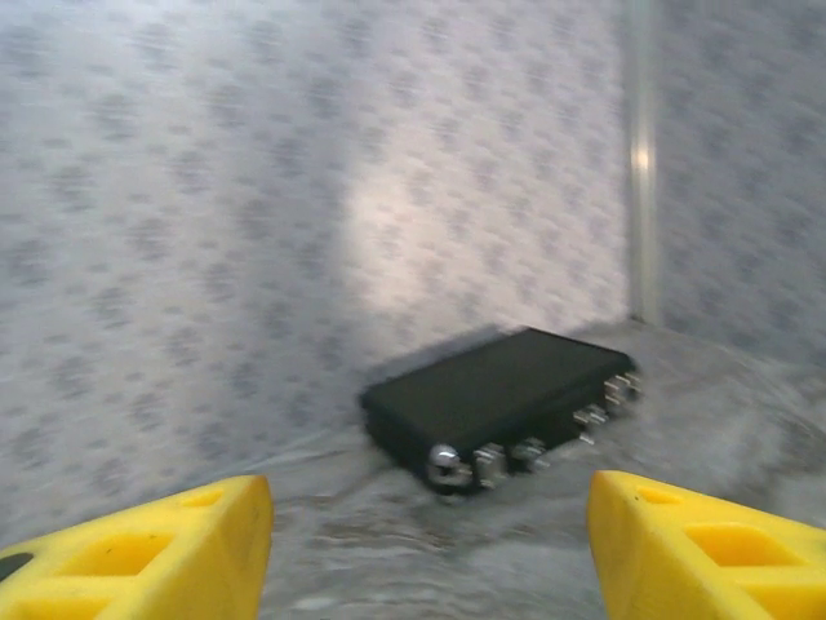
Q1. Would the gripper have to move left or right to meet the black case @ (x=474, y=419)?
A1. right

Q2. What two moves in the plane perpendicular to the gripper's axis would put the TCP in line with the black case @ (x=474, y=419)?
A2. 2.0 inches to the right and 10.1 inches down

